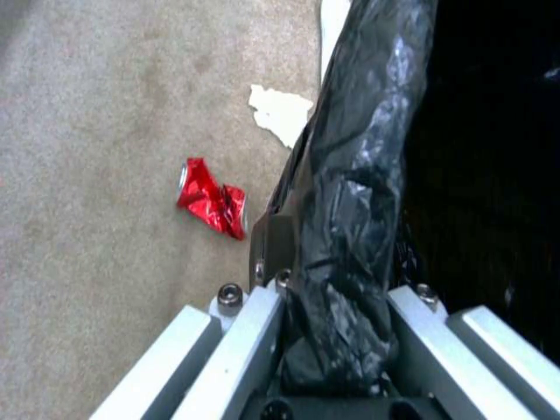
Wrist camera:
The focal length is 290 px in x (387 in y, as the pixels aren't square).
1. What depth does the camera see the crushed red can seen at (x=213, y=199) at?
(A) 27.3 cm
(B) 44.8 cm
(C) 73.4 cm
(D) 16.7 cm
(B) 44.8 cm
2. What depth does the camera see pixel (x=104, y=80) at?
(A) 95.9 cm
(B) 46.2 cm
(B) 46.2 cm
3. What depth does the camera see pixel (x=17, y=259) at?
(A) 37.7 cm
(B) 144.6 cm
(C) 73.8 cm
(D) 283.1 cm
(A) 37.7 cm
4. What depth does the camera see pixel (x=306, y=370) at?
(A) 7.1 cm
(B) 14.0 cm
(A) 7.1 cm
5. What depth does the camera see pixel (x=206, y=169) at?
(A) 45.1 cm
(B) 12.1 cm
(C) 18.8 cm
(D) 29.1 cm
(A) 45.1 cm
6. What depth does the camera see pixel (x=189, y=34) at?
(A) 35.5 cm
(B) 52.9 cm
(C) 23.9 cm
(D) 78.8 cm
(B) 52.9 cm
